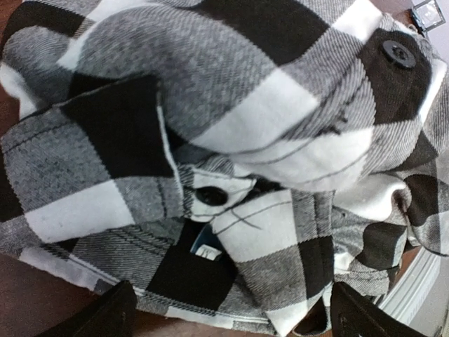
Would you disagree or agree with calling it a mistake to say the black button located at (398, 54) is left of the gripper from the camera's view?
agree
If you push the black button located at (398, 54) sideways from its right side, as seen from the camera, does it move toward the gripper or away from the gripper?
toward the gripper
